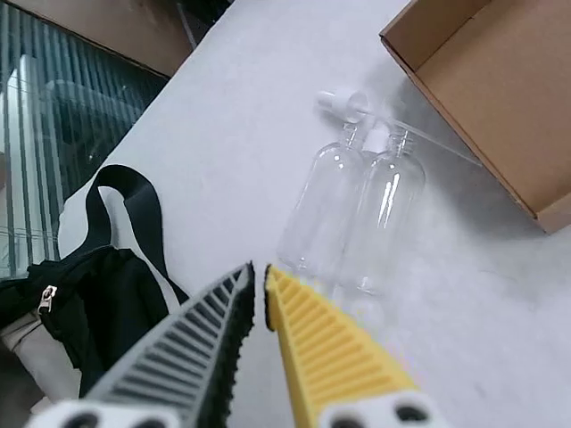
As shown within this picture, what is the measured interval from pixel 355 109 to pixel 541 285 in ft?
0.54

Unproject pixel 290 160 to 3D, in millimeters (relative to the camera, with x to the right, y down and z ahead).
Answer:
(10, -40, 324)

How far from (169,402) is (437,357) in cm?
20.8

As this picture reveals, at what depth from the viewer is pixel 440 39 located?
26.7 centimetres

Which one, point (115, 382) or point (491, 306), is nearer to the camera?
point (115, 382)

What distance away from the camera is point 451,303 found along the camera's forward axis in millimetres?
244

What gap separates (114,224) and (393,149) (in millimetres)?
308

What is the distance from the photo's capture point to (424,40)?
263 millimetres

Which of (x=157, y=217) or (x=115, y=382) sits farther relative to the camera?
(x=157, y=217)

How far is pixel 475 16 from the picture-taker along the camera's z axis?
26.0 centimetres

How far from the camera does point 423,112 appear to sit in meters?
0.27

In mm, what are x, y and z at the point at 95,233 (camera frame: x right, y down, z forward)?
(-199, 25, 445)

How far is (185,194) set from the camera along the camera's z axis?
15.26 inches

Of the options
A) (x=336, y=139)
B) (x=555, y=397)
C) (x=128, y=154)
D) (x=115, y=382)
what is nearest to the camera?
(x=115, y=382)

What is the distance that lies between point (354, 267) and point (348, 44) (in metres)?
0.17

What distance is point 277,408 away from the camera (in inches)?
11.85

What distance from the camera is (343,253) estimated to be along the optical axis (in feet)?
0.94

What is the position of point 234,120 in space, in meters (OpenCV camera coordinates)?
(-0.039, -0.081, 0.364)

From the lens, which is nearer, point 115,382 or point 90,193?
point 115,382

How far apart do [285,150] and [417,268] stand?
138mm

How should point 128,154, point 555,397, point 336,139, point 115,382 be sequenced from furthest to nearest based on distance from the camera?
1. point 128,154
2. point 336,139
3. point 555,397
4. point 115,382

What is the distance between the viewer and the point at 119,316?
372mm

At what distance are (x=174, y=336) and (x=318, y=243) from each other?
0.21 m
